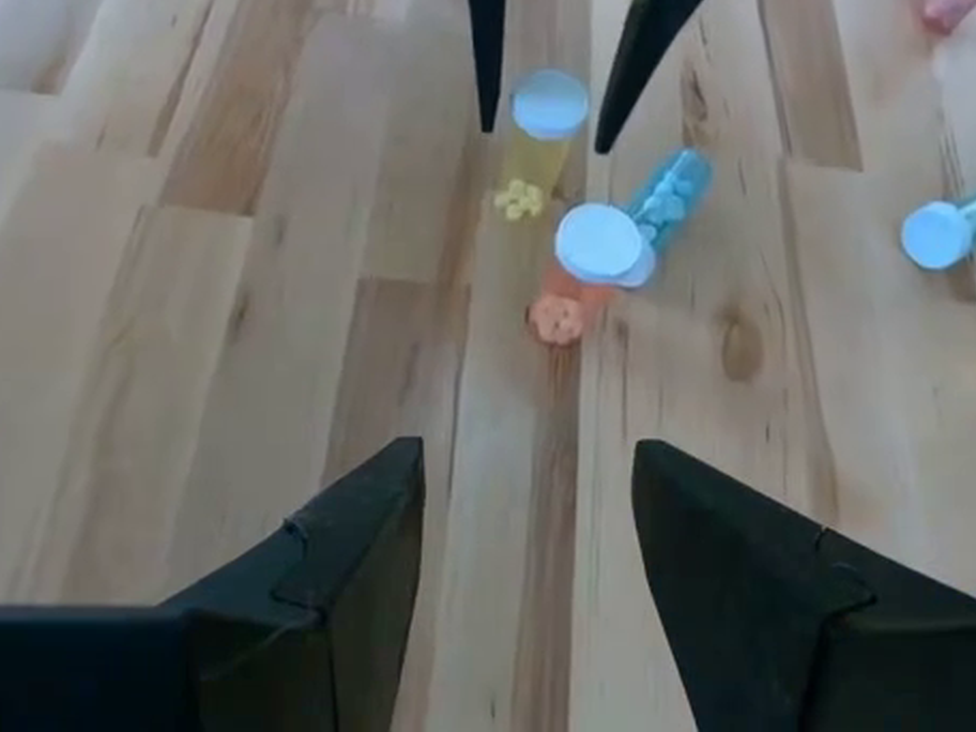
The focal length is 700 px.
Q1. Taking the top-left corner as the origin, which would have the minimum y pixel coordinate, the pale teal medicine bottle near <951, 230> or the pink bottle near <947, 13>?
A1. the pink bottle

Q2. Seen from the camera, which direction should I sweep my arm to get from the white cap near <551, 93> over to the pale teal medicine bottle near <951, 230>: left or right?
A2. right

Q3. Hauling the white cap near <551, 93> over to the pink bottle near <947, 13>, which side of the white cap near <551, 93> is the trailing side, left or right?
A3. left

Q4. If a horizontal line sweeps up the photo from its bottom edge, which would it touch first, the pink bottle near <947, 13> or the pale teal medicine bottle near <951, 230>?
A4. the pale teal medicine bottle

